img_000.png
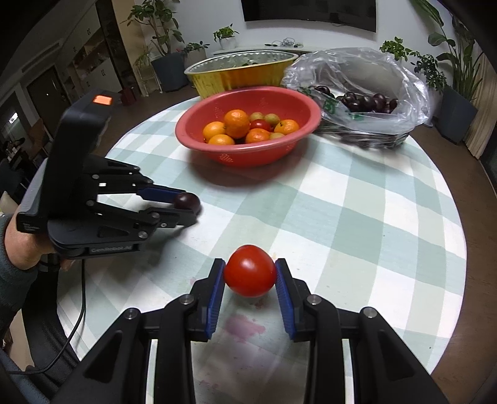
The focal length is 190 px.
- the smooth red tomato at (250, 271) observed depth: 4.1 inches
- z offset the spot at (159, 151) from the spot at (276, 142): 4.9 inches
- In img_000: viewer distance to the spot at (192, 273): 6.8 inches
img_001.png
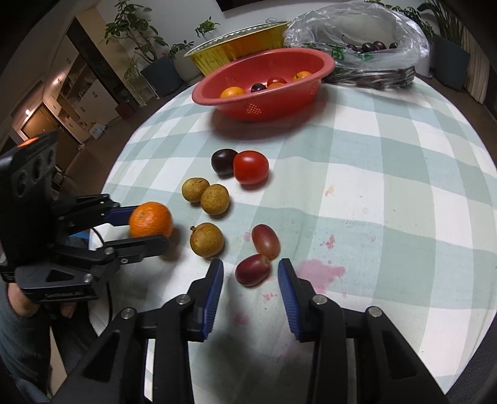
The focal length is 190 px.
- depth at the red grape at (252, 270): 4.8 inches
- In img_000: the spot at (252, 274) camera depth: 4.1 inches
